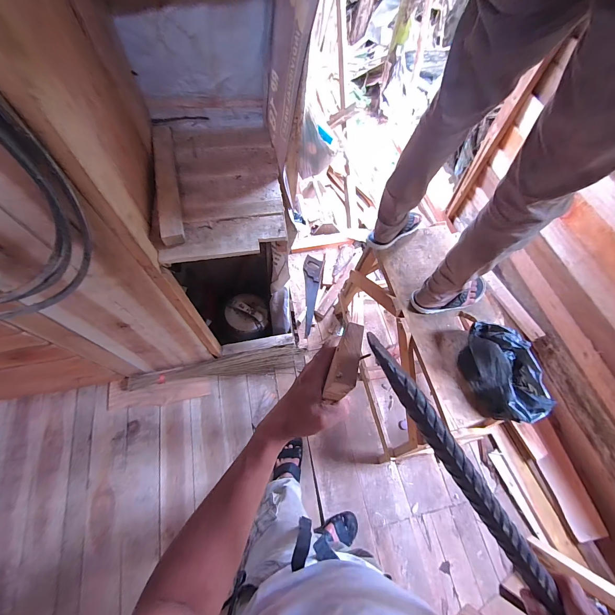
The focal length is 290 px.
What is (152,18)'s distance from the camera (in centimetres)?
73.1

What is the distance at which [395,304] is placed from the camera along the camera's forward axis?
0.911m

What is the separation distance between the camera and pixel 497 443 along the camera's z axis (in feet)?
4.225

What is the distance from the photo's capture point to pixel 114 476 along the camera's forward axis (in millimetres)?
1258

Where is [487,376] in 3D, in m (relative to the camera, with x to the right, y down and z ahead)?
(0.468, 0.180, 0.764)

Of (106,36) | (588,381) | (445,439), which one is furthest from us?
(588,381)

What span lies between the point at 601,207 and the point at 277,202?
1.119 m

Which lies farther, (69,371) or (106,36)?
(69,371)

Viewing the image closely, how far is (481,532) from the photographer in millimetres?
1158

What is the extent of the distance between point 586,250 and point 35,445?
7.805ft

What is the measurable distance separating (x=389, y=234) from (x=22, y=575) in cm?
183.0

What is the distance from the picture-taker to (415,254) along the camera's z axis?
1.007m

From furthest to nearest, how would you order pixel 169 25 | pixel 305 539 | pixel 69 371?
pixel 69 371
pixel 169 25
pixel 305 539

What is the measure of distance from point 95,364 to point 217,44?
1.196 m

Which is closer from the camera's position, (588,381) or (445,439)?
(445,439)

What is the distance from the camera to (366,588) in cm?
32.6

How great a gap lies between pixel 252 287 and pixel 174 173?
0.874 meters

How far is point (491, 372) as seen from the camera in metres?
0.759

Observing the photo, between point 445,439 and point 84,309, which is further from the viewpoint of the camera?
point 84,309

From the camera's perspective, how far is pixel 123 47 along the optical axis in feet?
2.468

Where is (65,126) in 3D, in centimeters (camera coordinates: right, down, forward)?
(-36.1, -26.9, 43.8)

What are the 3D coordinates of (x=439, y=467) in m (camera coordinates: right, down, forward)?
(0.568, 0.693, 1.271)

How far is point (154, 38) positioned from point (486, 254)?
0.982 metres
